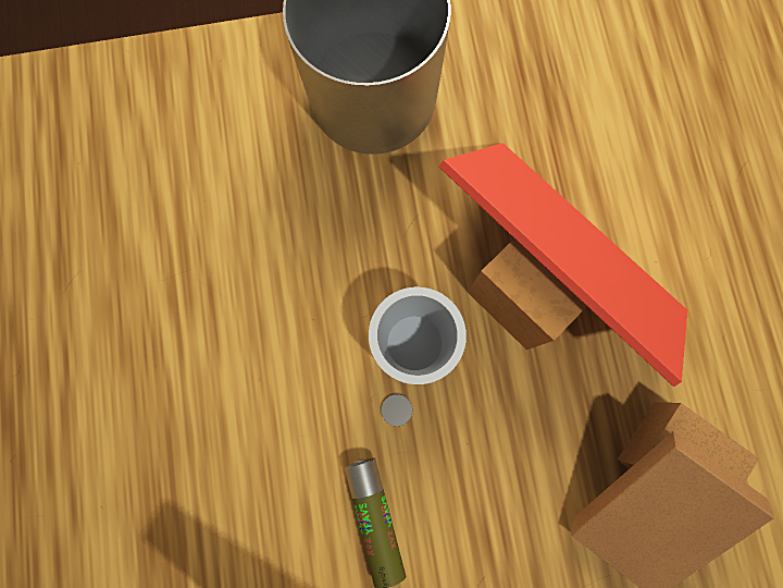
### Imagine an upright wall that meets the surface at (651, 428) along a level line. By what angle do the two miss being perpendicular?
Approx. 90°.

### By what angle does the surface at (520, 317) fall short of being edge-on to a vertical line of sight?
Approx. 0°.

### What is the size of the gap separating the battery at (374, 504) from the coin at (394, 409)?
Approx. 21 mm.

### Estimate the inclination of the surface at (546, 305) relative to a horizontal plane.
Approx. 0°.

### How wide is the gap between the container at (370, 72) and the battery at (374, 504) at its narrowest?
Approx. 189 mm.

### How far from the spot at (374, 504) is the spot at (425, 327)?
Approx. 104 mm.

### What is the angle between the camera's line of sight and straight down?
Approx. 11°.

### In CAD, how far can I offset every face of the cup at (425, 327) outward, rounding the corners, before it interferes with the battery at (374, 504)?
Approx. 47 mm.

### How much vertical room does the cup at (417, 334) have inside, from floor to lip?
Approx. 45 mm.

